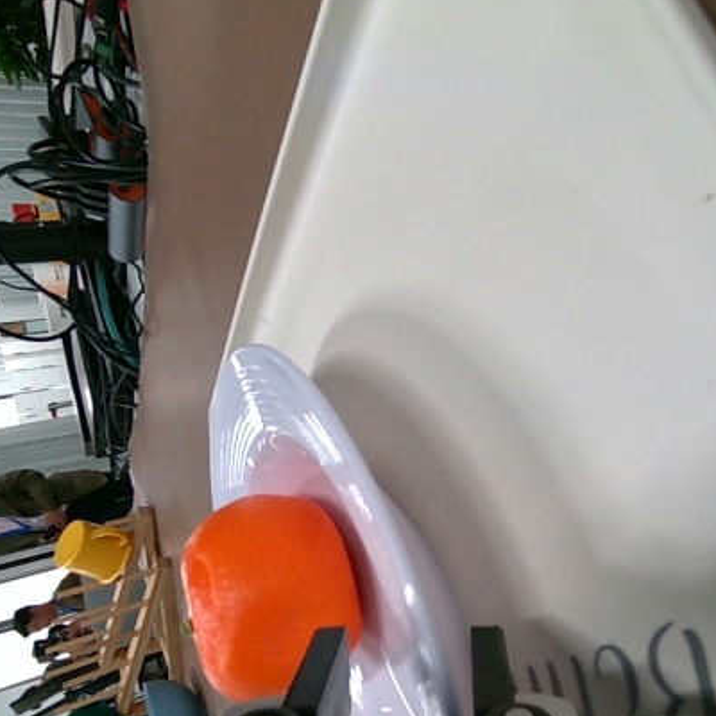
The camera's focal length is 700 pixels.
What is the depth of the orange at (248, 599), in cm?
22.4
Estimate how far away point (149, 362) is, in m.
0.710
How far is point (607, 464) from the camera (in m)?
0.142
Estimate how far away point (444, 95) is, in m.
0.168
